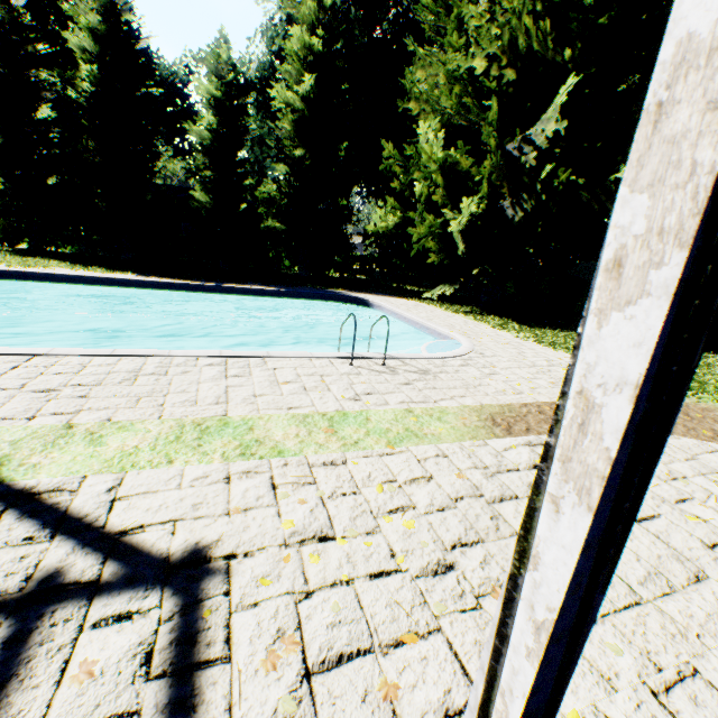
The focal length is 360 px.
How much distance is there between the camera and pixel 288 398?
16.6 feet

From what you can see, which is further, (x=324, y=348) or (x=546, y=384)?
(x=324, y=348)

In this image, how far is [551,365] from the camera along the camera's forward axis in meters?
8.70

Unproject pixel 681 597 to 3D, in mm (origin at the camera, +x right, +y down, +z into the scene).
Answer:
(2304, 1703, 2564)

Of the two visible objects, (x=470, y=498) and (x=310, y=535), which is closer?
(x=310, y=535)

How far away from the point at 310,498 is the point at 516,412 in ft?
12.5

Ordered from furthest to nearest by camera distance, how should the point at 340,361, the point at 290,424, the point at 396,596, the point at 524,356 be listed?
1. the point at 524,356
2. the point at 340,361
3. the point at 290,424
4. the point at 396,596

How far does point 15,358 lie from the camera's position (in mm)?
5301

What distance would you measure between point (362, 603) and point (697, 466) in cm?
482

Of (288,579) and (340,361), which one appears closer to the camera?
(288,579)

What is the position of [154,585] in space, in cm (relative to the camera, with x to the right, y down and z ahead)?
(-125, 138, 220)

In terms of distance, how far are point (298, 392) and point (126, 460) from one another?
7.90 feet

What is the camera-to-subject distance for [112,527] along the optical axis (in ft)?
8.44

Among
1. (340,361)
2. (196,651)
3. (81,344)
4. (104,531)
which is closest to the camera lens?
(196,651)

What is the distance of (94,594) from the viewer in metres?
2.10

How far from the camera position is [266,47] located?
26484 mm

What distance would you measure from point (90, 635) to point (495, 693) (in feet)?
6.74

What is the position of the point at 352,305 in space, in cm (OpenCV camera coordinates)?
(-29, -252, 1698)

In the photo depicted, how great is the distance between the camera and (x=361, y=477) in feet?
11.5

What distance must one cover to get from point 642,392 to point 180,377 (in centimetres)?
564

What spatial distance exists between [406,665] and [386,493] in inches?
56.6

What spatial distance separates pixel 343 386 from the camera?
227 inches

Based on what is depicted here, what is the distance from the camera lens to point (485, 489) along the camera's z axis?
11.6 feet
